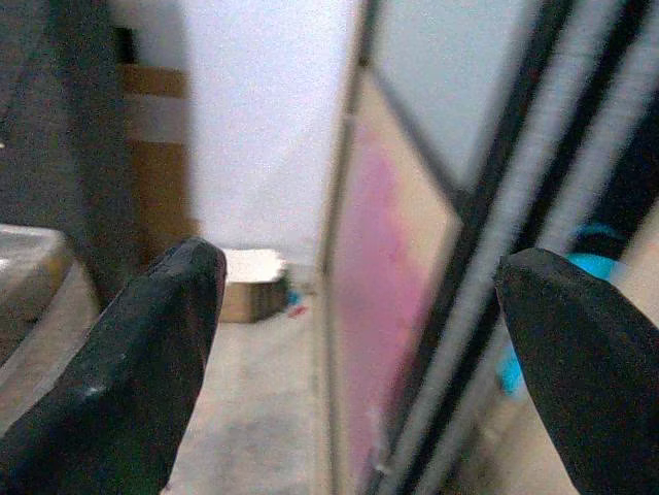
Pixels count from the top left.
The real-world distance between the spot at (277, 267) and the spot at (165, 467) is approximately 1129 mm.
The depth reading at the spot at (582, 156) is 234 mm.
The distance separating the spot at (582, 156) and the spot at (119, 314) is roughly 250 mm.
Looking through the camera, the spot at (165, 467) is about 71 mm away.
